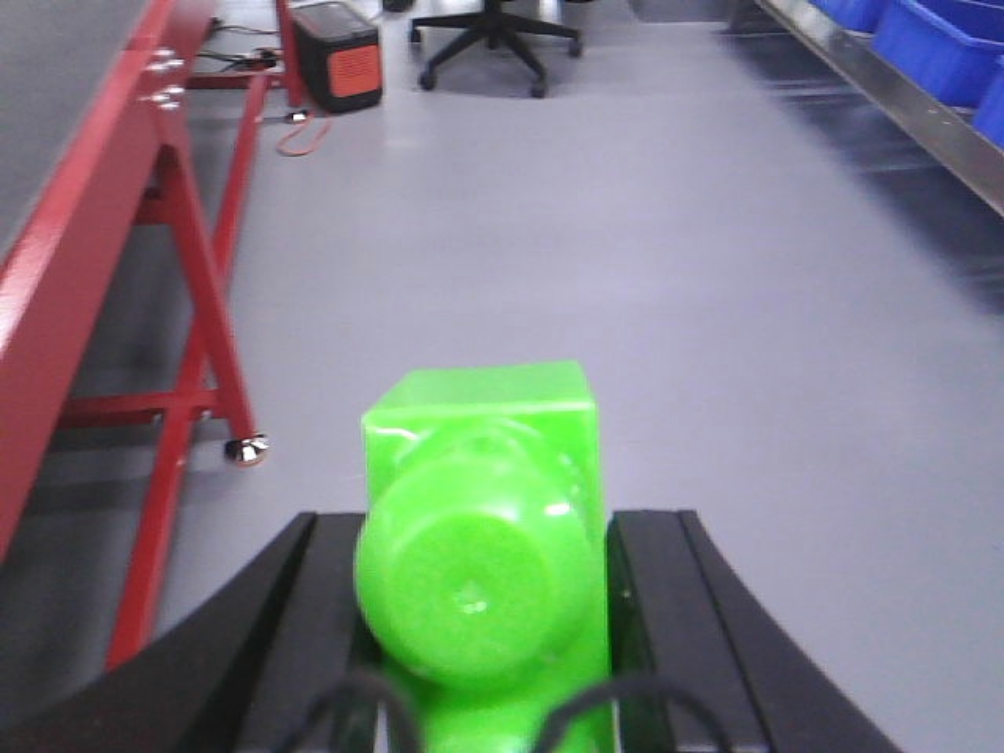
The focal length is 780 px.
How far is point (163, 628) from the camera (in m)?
1.21
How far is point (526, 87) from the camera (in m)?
2.66
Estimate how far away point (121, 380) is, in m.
1.61
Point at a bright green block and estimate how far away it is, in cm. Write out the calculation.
Position in the image: (482, 573)
Edges: (356, 562), (602, 556)
Size in the image = sqrt((602 - 356)^2 + (562 - 556)^2) = 246 px
Real size ≈ 3.0 cm
Depth = focal length * real size / size in the image = 780 * 3.0 / 246 = 9.5 cm
